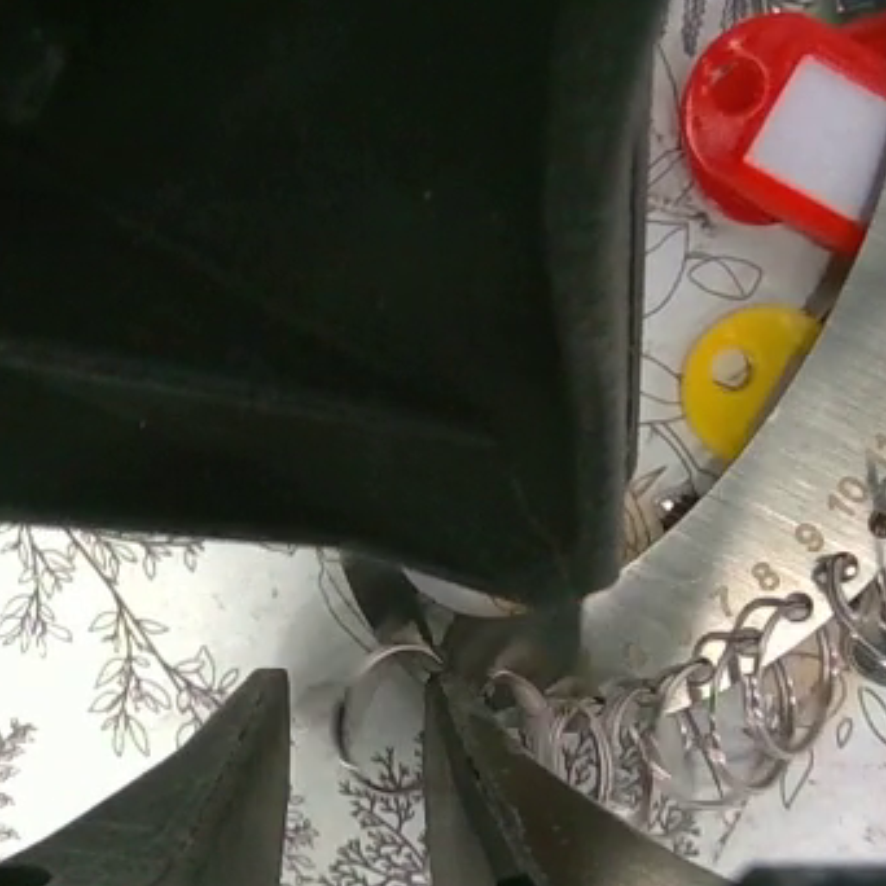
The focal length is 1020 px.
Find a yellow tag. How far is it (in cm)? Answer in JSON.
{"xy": [744, 356], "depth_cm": 14.4}
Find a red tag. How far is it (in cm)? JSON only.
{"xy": [791, 102], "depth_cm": 13.3}
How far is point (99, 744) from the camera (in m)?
0.158
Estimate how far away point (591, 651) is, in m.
0.152
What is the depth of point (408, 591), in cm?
15.2
